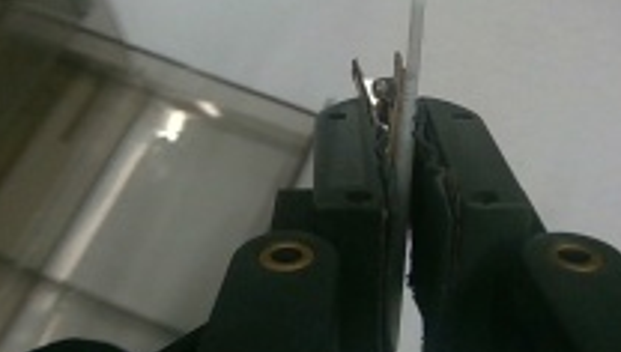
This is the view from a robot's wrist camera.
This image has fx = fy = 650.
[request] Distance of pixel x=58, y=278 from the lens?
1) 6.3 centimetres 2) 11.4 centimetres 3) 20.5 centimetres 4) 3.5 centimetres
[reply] 3)
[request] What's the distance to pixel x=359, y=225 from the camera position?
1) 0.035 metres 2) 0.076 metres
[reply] 2)
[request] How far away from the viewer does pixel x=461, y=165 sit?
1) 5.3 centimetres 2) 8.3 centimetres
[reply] 2)
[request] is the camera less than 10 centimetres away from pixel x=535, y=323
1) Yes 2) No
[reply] 1)
